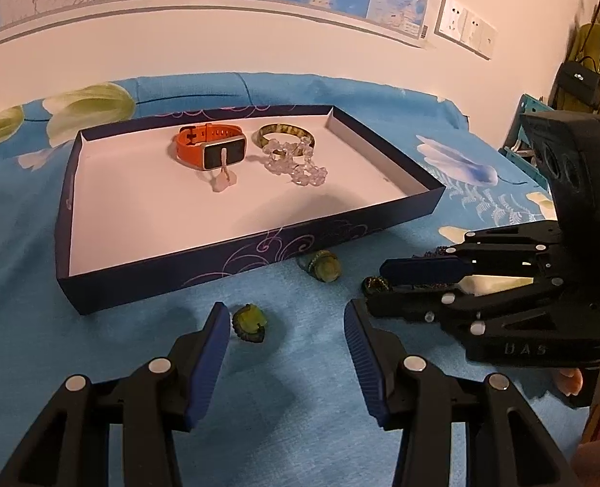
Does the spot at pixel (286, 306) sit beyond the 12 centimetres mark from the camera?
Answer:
Yes
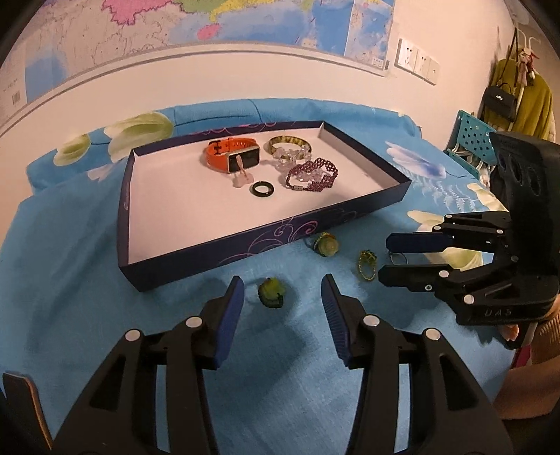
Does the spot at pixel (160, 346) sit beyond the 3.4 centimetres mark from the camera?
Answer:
Yes
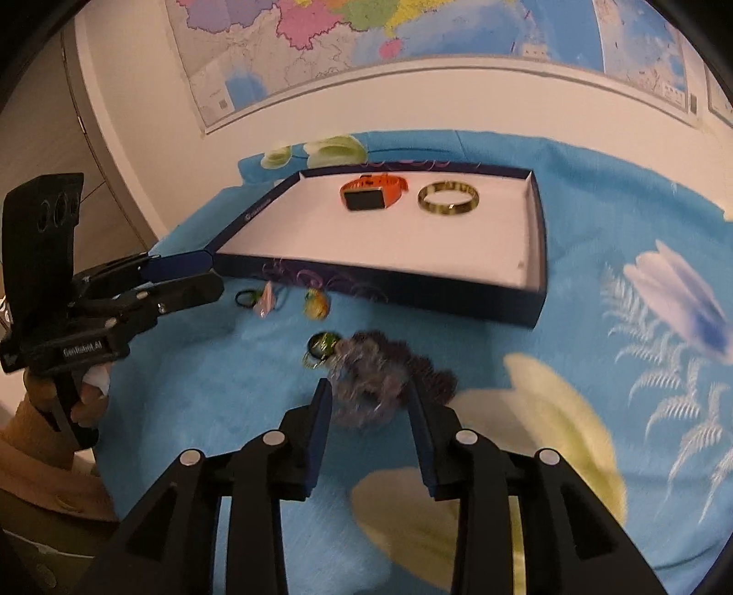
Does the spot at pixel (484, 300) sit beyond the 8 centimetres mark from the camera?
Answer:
Yes
